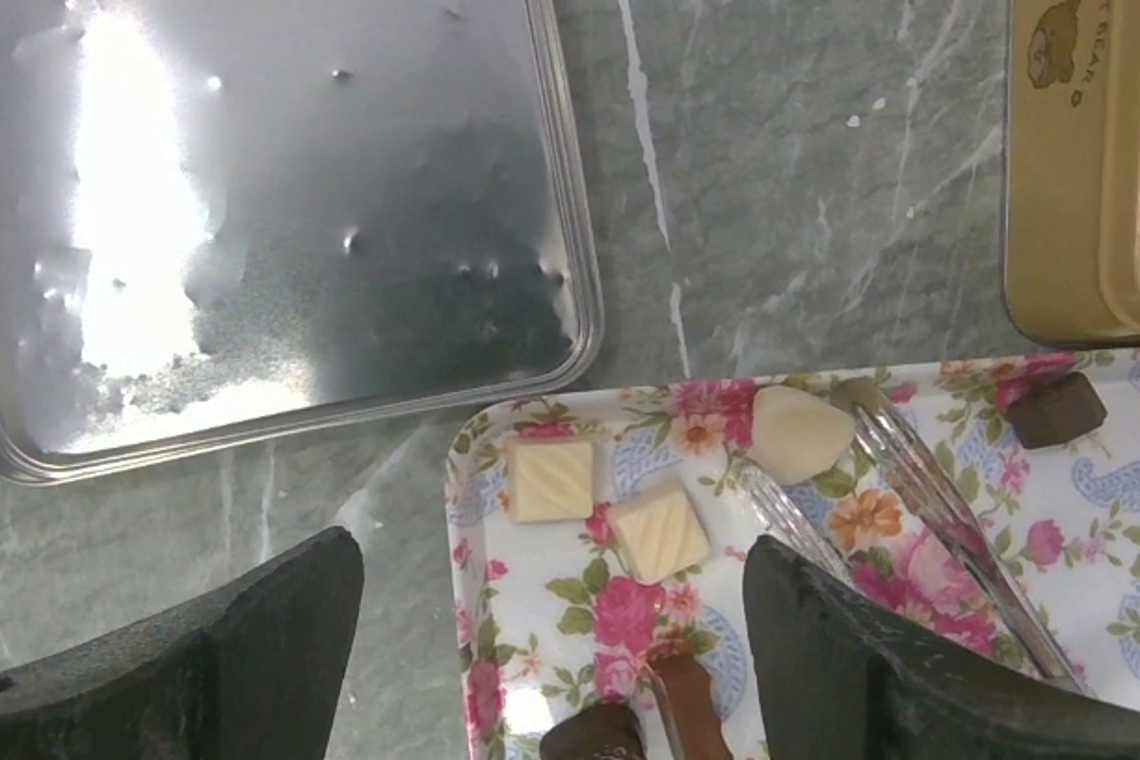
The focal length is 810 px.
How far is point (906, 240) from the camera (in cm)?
26.7
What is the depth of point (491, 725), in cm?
25.6
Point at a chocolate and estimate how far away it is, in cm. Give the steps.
Pixel: (661, 530)
Edge pixels: (618, 551), (697, 513)
Apparent span = √((697 − 618)² + (551 − 513)²) = 88 px
True span ≈ 2.7 cm
Depth = focal length × true span / apparent span = 810 × 2.7 / 88 = 24.9 cm
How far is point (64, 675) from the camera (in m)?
0.079
